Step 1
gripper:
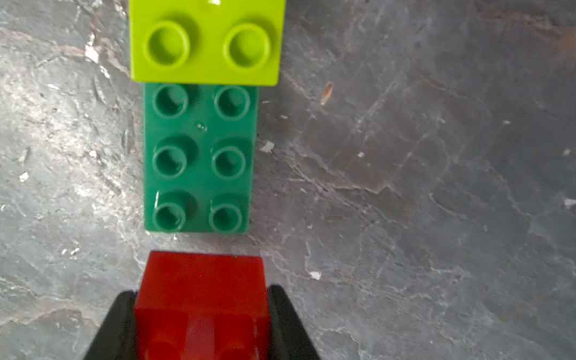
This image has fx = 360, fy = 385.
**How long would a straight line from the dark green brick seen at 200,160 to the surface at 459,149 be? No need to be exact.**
93 mm.

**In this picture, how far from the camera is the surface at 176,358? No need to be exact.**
84 mm.

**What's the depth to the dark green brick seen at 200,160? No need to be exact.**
97 mm.

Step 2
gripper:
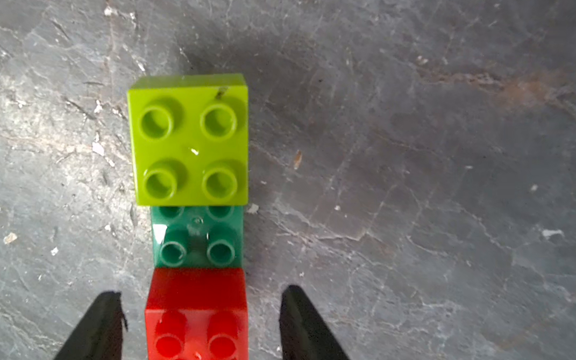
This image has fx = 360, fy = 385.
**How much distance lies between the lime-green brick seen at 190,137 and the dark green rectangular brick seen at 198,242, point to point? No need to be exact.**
40 mm.

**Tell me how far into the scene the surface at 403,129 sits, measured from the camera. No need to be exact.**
145 mm.

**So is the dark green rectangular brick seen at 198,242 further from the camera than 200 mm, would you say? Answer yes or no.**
No.

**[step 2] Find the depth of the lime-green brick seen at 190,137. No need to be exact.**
93 mm.

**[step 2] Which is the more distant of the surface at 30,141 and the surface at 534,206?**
The surface at 534,206.

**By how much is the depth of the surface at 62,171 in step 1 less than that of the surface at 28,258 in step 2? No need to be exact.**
27 mm.

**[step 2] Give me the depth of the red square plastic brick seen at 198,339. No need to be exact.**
114 mm.

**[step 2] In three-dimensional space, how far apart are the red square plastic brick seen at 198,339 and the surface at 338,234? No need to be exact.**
68 mm.

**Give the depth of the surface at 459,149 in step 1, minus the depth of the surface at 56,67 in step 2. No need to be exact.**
31 mm.

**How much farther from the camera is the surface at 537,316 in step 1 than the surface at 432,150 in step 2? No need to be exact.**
33 mm.

